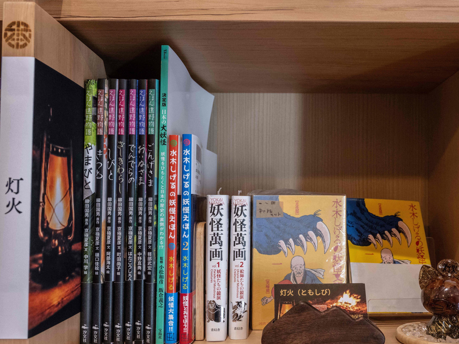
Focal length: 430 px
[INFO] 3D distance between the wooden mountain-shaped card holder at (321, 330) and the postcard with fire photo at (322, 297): 3.3 cm.
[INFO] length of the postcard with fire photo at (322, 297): 9.2 cm.
